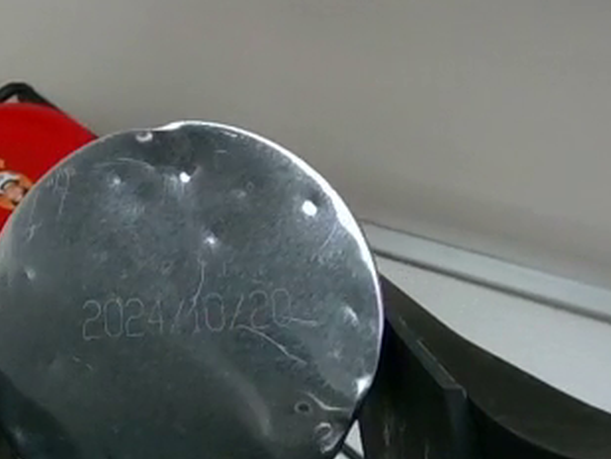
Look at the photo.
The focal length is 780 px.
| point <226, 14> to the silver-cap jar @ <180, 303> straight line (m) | 0.348 |
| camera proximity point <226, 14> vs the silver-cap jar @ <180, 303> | silver-cap jar @ <180, 303> |
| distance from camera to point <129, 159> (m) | 0.107 |
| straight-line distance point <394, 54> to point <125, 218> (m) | 0.341 |
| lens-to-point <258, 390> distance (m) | 0.104 |
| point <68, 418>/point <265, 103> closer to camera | point <68, 418> |
